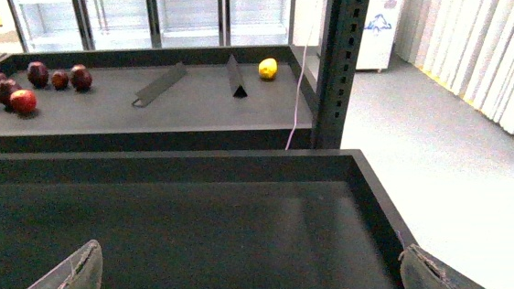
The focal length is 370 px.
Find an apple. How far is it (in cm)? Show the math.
Pixel: (23, 99)
Opposite edges: (23, 90), (23, 113)
Size in the image = 113 - 90 = 23 px
Actual size ≈ 7.5 cm
Distance from the camera = focal length × actual size / size in the image = 370 × 7.5 / 23 = 120.7 cm
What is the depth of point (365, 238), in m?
0.677
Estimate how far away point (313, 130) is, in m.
0.846
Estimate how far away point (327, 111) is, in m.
0.771
